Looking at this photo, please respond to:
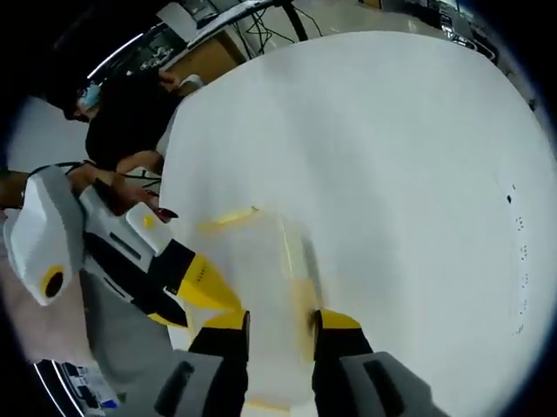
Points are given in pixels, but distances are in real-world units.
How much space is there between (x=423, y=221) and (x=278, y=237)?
0.531 ft

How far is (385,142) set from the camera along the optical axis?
178mm

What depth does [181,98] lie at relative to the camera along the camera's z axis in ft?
2.275

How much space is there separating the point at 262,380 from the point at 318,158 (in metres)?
0.287

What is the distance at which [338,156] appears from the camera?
0.197 metres

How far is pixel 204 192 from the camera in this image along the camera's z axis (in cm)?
25.8

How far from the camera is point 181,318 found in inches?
5.42

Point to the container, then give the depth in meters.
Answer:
(261, 261), 0.203 meters

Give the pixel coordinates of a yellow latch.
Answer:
(305,304)

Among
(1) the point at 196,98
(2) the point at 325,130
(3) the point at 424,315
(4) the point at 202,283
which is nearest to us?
(4) the point at 202,283

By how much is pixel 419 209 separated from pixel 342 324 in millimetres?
146

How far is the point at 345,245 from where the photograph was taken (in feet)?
0.577

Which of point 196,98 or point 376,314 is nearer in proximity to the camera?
point 376,314

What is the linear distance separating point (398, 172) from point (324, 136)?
0.329ft

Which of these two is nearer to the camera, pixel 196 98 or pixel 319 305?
pixel 319 305

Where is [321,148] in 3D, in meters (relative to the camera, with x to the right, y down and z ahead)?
(0.050, -0.090, 0.206)

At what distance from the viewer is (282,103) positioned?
9.63 inches

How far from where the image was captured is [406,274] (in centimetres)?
14.7

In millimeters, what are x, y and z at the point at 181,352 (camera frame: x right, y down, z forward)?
(-38, 49, 49)
